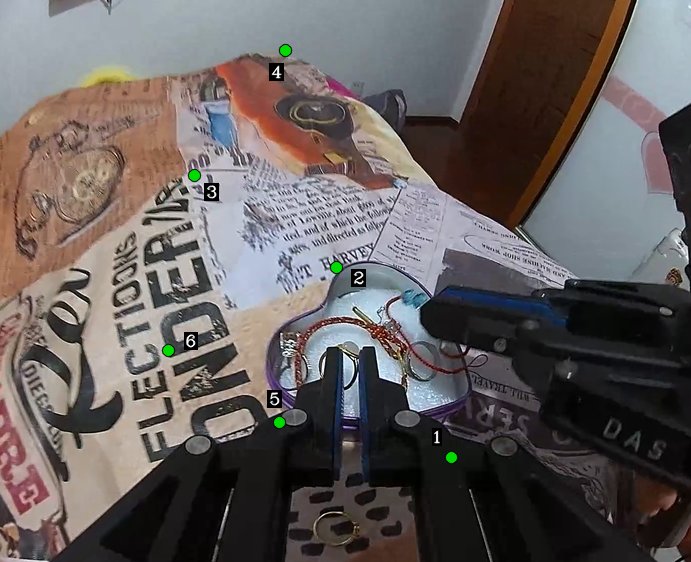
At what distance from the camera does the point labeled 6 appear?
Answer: 15.8 centimeters
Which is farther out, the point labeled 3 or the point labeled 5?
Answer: the point labeled 3
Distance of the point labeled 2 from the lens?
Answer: 21.6 centimeters
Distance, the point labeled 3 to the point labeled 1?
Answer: 34.3 centimeters
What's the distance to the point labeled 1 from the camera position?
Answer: 6.0 centimeters
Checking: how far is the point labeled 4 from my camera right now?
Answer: 107.8 centimeters
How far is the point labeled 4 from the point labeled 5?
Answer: 146.9 centimeters
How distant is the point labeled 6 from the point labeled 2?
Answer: 12.3 centimeters
